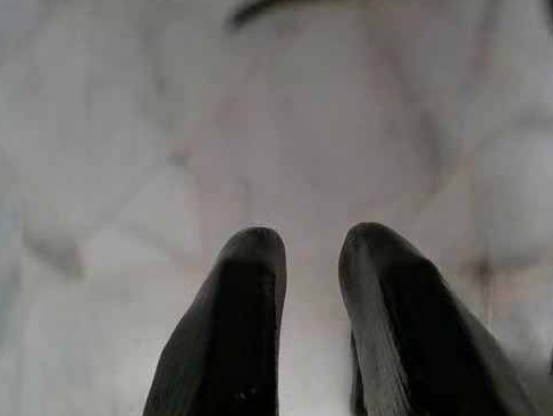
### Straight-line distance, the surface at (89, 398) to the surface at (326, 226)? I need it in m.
My estimate is 0.442 meters.

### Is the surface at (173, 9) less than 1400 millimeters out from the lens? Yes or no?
yes

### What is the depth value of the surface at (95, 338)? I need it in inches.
27.7 inches or so.

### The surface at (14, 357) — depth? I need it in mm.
Somewhere near 734 millimeters.

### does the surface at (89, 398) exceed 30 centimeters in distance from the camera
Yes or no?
yes

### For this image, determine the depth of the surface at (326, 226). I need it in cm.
Around 66.8 centimeters.

